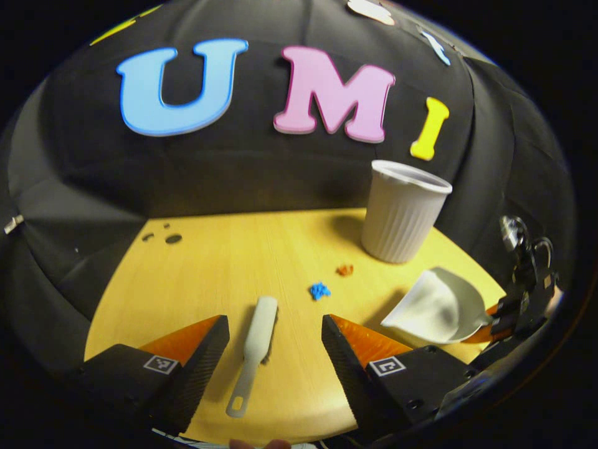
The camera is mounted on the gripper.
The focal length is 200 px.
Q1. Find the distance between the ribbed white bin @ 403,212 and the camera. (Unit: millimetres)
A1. 407 millimetres

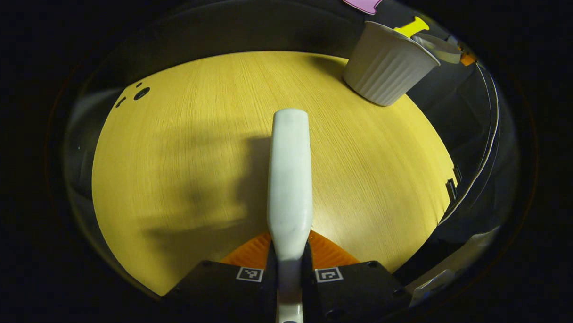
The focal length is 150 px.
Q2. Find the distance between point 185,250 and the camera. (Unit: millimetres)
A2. 134 millimetres

